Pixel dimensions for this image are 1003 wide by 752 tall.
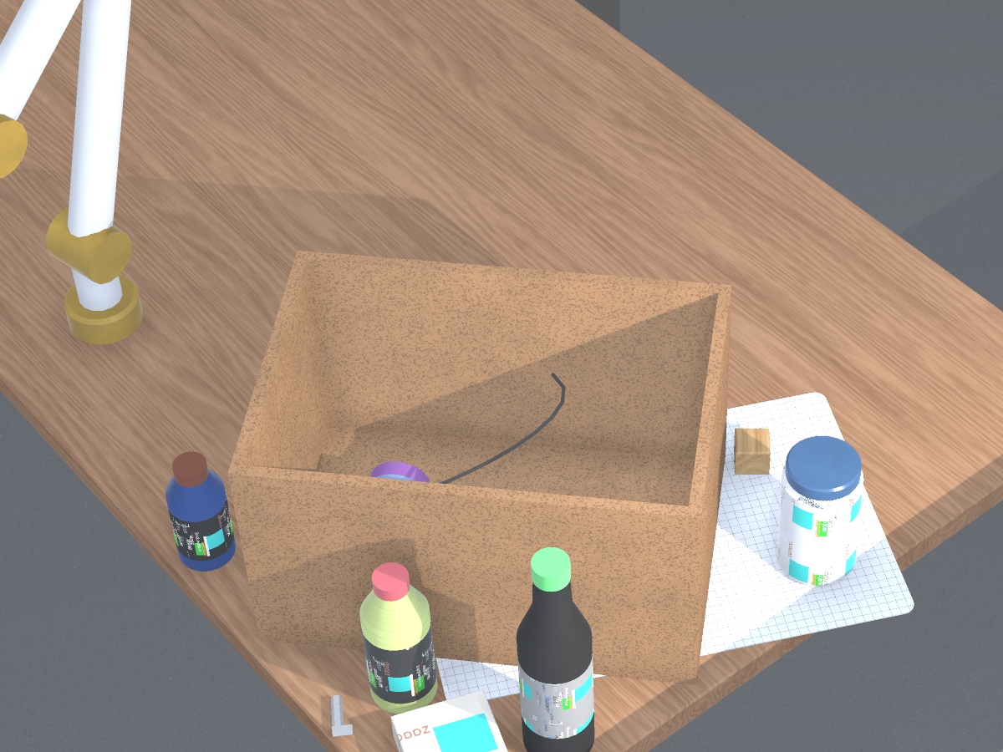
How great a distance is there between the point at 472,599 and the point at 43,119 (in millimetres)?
880

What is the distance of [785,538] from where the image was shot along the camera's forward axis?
2.067m

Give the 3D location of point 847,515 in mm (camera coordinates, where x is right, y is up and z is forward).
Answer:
(292, -118, 2025)

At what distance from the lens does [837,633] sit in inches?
111.05

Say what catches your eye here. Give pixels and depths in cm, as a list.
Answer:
- bottle [199, 514]: 207.9 cm

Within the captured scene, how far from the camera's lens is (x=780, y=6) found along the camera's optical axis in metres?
3.634

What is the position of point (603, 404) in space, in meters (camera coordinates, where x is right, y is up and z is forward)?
(0.092, -0.026, 2.161)

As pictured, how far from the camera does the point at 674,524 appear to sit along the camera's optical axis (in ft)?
6.159

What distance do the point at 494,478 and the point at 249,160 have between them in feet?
1.718

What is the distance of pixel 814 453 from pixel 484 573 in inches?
11.90

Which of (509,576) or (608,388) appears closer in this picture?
(509,576)

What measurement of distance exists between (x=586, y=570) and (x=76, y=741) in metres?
1.032

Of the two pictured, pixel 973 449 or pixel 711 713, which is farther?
pixel 711 713

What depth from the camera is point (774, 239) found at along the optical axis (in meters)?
2.397

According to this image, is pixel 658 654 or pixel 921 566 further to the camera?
pixel 921 566

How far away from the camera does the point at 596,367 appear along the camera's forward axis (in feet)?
6.978

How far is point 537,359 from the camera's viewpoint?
2.132 metres

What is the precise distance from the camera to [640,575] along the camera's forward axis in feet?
6.333
